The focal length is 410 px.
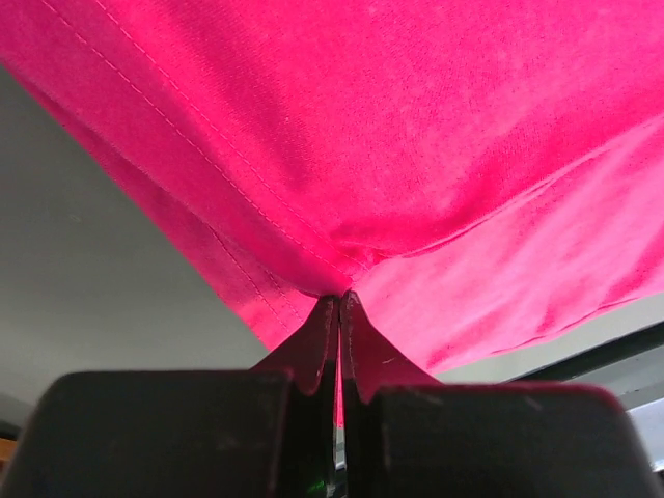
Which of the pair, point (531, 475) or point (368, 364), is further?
point (368, 364)

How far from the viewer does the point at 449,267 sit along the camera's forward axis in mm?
164

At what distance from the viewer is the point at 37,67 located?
8.4 centimetres

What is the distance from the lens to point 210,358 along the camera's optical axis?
174mm

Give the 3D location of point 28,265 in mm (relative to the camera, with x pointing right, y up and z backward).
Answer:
(-91, -5, -118)

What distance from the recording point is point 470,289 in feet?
0.584

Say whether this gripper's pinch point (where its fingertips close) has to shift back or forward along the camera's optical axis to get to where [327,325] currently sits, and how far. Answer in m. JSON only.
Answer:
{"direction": "back", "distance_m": 0.041}

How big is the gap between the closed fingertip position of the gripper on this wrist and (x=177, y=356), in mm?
74

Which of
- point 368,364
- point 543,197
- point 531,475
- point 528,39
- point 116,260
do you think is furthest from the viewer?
point 543,197

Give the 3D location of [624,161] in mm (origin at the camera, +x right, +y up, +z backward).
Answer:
(103, 32, -144)

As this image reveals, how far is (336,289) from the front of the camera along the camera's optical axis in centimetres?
15.0

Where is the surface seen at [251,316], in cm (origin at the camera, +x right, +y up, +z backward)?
(-3.4, -2.7, -16.1)

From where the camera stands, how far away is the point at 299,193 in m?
0.125

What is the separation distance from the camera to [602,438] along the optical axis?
0.031 m

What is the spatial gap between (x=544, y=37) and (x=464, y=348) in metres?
0.155

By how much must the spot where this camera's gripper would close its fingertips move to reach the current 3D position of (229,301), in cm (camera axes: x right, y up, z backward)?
(-4.1, 0.0, -0.2)

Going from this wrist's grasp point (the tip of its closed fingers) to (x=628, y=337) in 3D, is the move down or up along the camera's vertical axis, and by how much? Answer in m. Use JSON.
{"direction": "down", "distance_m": 0.042}

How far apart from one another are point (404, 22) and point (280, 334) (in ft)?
0.414

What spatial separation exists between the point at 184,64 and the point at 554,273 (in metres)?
0.173

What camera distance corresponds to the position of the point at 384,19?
0.308ft

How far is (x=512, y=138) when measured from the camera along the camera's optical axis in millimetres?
125

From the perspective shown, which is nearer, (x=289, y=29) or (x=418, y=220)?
(x=289, y=29)

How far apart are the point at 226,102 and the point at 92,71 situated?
29 mm

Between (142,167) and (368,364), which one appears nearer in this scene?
(368,364)

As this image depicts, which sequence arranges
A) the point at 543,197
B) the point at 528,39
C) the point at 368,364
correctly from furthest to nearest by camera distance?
1. the point at 543,197
2. the point at 528,39
3. the point at 368,364

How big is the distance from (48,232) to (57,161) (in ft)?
0.081

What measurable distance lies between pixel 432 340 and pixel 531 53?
0.453 feet
